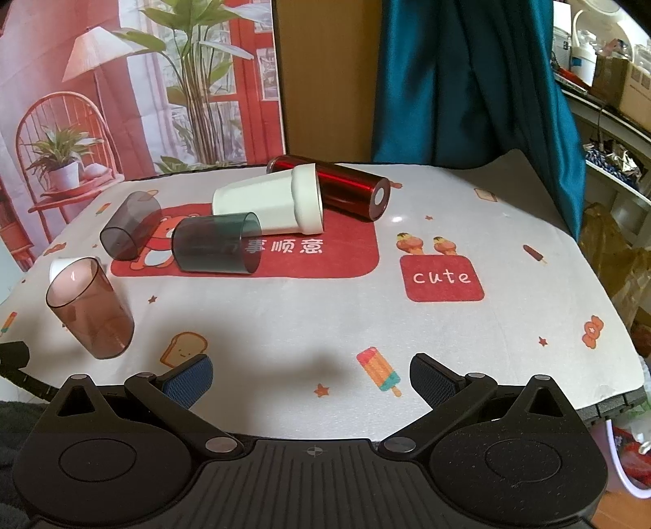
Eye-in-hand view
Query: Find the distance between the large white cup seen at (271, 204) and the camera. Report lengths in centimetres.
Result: About 33.9 centimetres.
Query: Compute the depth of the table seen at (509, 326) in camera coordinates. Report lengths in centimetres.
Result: About 26.6 centimetres.
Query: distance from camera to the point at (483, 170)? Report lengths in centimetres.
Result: About 51.4 centimetres.
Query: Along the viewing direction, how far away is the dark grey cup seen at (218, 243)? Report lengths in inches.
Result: About 11.9 inches.
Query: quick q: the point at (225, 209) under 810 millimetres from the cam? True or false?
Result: True.
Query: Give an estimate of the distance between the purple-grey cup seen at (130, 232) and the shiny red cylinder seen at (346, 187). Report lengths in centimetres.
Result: About 29.4 centimetres.
